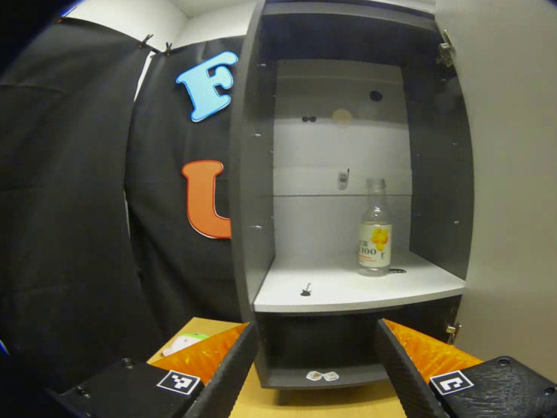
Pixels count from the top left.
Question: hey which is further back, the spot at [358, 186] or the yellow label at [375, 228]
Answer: The spot at [358, 186].

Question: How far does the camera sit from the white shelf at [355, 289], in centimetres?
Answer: 35 centimetres.

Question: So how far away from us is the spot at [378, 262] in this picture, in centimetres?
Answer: 39 centimetres.

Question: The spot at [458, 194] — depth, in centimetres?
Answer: 33 centimetres.

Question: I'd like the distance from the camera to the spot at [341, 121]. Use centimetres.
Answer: 55 centimetres.

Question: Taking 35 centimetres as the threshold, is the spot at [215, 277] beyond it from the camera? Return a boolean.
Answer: True

